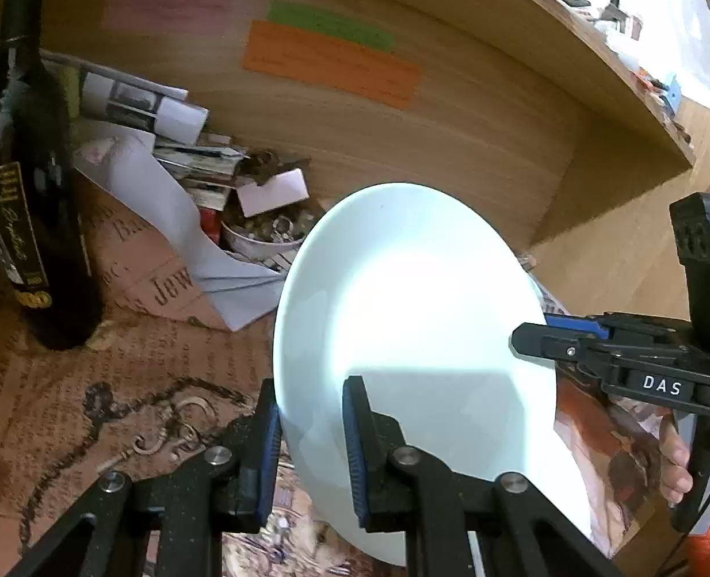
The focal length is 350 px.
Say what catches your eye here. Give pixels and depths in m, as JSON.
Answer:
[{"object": "dark bottle", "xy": [29, 167], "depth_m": 0.132}, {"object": "wooden desk nook", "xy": [432, 116], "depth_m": 0.416}]

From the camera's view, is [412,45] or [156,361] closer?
[156,361]

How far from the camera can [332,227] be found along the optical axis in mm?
146

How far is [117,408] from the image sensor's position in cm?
19.1

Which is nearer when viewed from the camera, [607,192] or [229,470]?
[229,470]

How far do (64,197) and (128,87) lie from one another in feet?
0.338

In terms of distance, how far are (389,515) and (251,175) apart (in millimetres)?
340

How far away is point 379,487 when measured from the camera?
0.236 ft

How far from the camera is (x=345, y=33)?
12.79 inches

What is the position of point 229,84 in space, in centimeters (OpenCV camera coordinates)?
(-13.5, -23.1, 33.1)

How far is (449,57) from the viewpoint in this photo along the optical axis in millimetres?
365

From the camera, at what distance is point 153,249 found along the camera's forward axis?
0.251m

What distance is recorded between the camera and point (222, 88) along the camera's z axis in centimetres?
33.2

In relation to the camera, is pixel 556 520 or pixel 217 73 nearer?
pixel 556 520

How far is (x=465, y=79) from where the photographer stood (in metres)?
0.389

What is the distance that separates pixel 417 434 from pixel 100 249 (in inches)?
10.50

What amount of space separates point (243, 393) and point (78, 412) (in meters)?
0.126

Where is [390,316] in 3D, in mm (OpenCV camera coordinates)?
(17, 13, 164)
